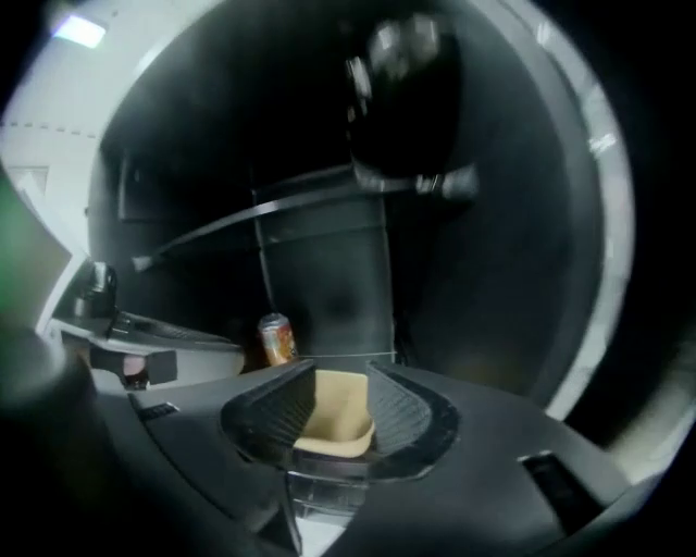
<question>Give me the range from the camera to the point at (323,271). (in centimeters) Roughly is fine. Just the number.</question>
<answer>36</answer>
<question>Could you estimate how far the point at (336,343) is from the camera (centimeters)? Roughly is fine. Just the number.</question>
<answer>39</answer>
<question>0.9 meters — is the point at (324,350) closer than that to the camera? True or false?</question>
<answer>true</answer>
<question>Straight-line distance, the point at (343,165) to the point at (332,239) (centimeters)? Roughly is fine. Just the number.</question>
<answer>16</answer>
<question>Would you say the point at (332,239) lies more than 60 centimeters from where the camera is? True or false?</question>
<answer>false</answer>
